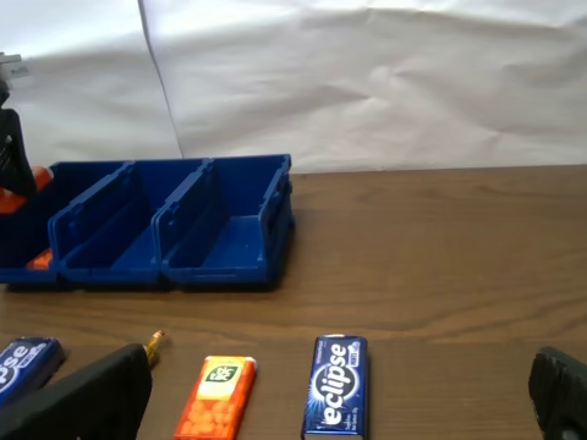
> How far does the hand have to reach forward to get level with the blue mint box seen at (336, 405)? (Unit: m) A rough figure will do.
0.09 m
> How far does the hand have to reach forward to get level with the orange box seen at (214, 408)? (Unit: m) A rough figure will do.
0.10 m
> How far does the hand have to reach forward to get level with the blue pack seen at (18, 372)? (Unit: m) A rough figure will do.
0.12 m
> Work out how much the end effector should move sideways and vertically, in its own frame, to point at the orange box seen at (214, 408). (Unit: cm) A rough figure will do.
9 cm left / 16 cm down
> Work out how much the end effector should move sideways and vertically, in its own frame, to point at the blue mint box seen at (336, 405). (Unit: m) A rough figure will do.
0.01 m left / 0.14 m down
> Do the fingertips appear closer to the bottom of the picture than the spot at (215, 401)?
No
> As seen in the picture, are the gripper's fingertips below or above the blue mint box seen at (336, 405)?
Above
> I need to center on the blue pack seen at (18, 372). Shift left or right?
Left
